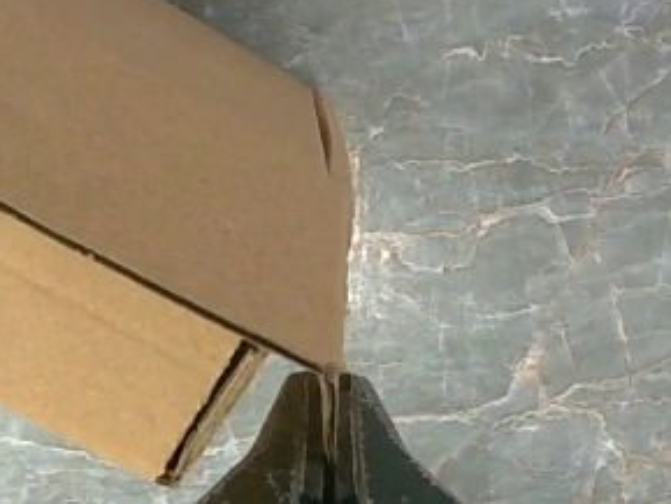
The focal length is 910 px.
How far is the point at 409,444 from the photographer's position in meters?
0.356

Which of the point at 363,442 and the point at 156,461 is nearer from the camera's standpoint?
the point at 363,442

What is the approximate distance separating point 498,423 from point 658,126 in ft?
0.426

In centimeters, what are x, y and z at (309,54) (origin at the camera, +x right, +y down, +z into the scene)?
(-0.9, -7.0, 32.7)

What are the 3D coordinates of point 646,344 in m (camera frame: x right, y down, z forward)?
(0.124, 0.037, 0.359)

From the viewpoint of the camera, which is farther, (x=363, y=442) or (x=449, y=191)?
(x=449, y=191)

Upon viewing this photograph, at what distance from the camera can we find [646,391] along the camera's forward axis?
362 millimetres

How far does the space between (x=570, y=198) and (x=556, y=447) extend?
0.329 ft

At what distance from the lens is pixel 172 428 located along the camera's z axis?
16.4 cm

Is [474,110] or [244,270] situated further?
[474,110]

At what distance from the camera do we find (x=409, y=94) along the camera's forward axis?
33.3 cm

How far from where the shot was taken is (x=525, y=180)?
342mm

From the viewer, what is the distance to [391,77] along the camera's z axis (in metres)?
0.331

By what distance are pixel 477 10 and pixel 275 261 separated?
19.4cm

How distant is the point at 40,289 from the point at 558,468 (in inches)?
10.47

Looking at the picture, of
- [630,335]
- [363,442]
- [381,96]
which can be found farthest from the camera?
[630,335]

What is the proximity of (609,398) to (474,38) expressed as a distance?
0.151 metres

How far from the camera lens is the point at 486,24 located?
33.1cm

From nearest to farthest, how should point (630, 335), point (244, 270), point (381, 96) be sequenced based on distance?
point (244, 270)
point (381, 96)
point (630, 335)

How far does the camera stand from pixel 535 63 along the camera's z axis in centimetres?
33.5

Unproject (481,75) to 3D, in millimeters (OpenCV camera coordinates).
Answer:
(54, -64, 334)

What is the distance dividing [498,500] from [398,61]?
178mm

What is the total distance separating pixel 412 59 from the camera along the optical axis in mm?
331
